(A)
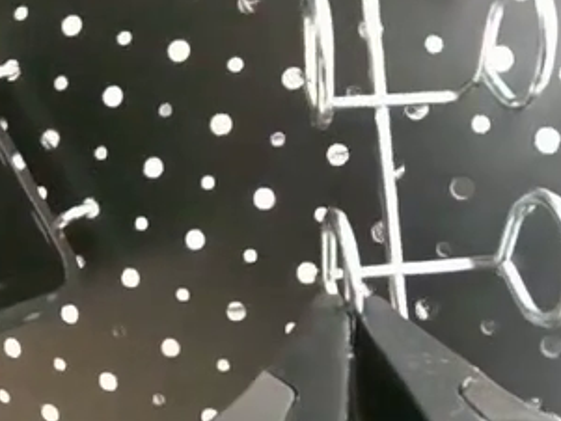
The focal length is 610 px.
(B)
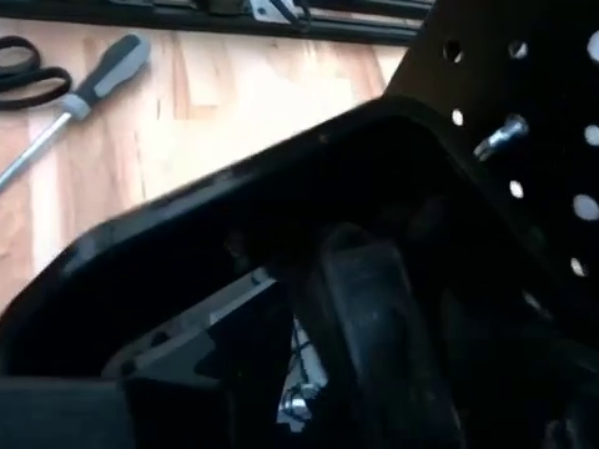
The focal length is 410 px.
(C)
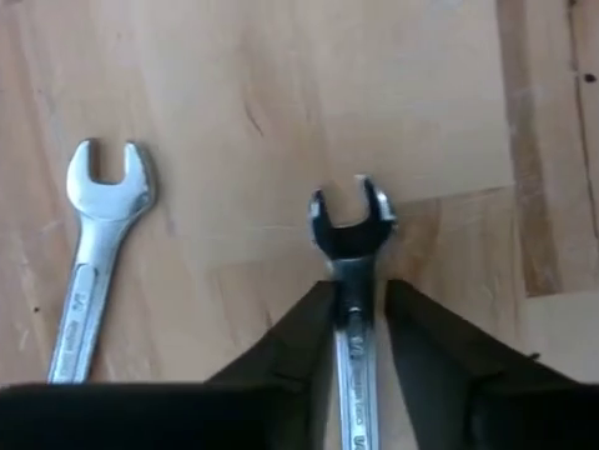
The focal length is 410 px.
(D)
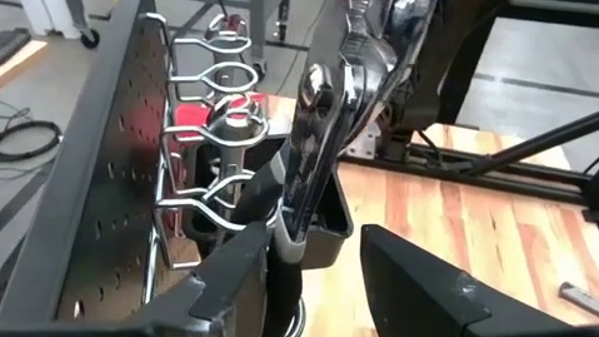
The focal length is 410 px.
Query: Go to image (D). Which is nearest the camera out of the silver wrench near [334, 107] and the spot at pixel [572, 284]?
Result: The silver wrench near [334, 107]
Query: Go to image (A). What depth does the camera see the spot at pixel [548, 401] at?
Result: 166 mm
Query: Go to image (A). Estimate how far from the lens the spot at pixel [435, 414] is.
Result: 62 mm
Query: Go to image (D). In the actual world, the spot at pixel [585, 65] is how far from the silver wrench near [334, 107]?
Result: 4009 mm
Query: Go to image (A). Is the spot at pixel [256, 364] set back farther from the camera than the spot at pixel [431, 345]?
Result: Yes
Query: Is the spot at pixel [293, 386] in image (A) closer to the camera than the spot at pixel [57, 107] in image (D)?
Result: Yes
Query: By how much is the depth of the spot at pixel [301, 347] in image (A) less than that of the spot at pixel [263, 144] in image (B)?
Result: 316 mm
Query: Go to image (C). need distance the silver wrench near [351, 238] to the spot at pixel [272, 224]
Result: 18 mm
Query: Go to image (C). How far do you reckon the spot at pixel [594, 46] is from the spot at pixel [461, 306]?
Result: 61 mm
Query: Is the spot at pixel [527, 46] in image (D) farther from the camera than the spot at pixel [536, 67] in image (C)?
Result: Yes
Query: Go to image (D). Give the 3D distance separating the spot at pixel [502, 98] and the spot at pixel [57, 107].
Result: 2786 mm
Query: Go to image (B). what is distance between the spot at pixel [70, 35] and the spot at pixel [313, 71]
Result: 237 mm
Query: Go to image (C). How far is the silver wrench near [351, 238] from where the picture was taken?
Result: 91 mm
